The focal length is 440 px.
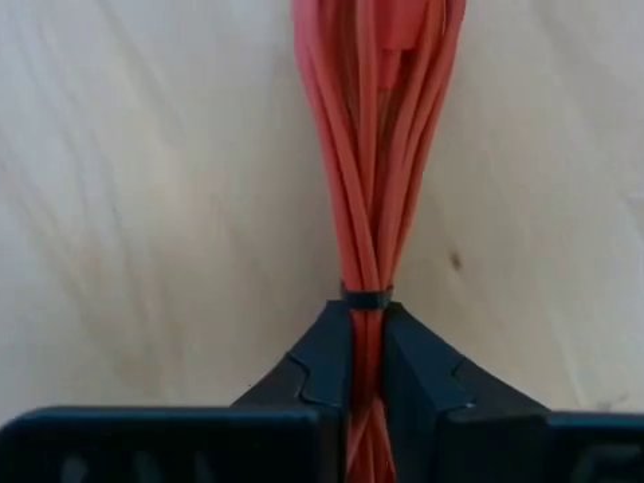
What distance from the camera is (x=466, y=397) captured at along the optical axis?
61mm

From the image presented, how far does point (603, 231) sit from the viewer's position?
0.112 meters

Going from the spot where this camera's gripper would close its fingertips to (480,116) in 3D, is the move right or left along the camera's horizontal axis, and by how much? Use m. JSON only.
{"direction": "right", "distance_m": 0.030}

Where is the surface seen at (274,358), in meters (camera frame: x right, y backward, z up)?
(-0.012, -0.109, -0.030)

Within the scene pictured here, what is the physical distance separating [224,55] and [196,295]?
0.058 m

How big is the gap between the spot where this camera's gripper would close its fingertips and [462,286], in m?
0.028

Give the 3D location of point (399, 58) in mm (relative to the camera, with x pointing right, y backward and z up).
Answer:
(17, -96, 40)

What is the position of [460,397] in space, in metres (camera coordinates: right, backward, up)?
(0.020, -0.061, -0.022)

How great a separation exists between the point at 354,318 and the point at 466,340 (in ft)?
0.120

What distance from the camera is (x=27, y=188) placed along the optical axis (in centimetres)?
10.1

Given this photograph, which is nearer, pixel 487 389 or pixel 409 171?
pixel 487 389

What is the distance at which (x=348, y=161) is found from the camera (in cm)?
9.3

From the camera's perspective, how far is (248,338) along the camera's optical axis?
10.8 cm

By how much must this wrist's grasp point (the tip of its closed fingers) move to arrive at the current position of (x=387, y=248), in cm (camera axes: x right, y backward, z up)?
(0.5, 1.3, 1.9)

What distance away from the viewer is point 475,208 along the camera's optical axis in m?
0.109

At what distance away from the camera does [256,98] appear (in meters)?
0.103

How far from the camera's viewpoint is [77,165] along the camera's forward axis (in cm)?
10.1

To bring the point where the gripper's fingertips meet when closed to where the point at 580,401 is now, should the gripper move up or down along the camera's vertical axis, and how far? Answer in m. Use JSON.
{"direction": "down", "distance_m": 0.023}

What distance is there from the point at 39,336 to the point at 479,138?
0.118 metres

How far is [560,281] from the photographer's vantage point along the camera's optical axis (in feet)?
0.370

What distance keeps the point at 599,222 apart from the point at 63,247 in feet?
0.440

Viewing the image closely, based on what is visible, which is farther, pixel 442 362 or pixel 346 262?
pixel 346 262

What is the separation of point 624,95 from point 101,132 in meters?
0.129

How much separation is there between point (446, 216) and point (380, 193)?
0.072 ft
